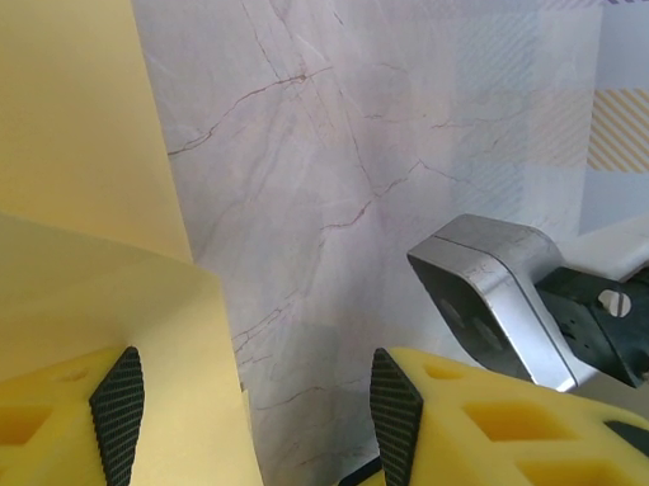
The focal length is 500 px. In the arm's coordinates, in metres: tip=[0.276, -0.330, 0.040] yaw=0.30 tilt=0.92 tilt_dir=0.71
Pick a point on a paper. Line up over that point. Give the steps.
Paper: pixel (8, 140)
Spot straight below the gripper: (174, 340)
Offset right in the image ≈ -0.032 m
Offset up in the image ≈ 0.045 m
Image right, in the arm's axes = (cos(yaw), sin(yaw)) = (cos(0.30), sin(0.30)) = (0.955, 0.296)
Image up, in the arm's axes = (-sin(yaw), cos(yaw)) = (-0.296, 0.955)
Move = offset right * image right + offset up * image up = -0.032 * (0.955, 0.296) + 0.045 * (-0.296, 0.955) = (-0.044, 0.034) m
Target = tip + move = (0.276, -0.330) + (-0.044, 0.034) = (0.232, -0.296) m
Length of the move = sqrt((-0.044)^2 + 0.034^2) = 0.056 m
Lined up before the move (within 0.02 m)? 0.056 >= 0.02, so no
